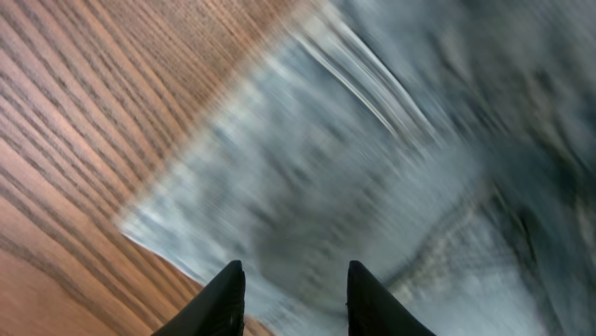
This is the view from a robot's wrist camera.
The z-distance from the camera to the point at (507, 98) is 153 mm.
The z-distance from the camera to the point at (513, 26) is 143 mm.
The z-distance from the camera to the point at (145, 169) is 142 mm.
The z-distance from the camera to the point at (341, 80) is 141 mm.
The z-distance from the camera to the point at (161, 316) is 165 mm.
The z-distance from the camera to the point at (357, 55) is 139 mm.
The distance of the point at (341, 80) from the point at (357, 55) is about 13 mm.
